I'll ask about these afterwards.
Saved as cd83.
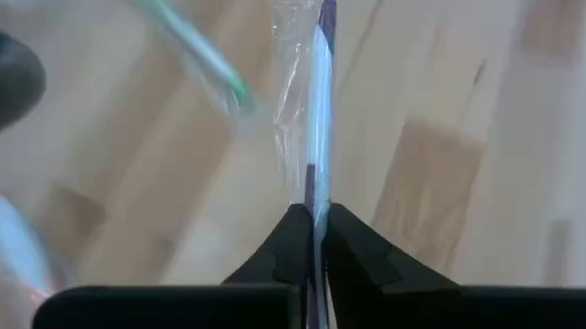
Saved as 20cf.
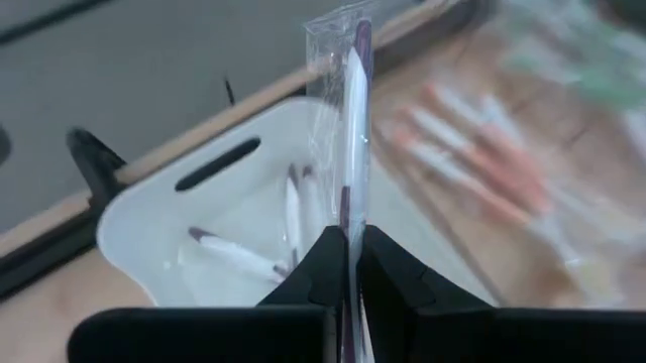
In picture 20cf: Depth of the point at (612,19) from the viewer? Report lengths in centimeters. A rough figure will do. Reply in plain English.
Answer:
It's about 34cm away.
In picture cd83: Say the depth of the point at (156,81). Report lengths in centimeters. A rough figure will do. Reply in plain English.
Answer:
Its depth is about 20cm.
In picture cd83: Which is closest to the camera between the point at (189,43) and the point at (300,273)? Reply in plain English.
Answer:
The point at (300,273), by the look of it.
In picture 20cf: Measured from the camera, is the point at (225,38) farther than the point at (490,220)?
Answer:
Yep
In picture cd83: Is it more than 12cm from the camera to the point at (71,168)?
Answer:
Yep
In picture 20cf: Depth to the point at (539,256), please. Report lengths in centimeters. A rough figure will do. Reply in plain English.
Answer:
Around 26cm.
